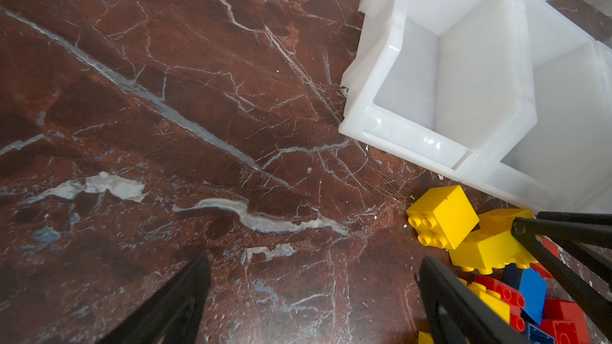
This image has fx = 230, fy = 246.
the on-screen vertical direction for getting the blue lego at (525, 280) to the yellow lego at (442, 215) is up
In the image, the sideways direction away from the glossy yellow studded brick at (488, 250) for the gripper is left.
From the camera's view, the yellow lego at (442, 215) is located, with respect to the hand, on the right.
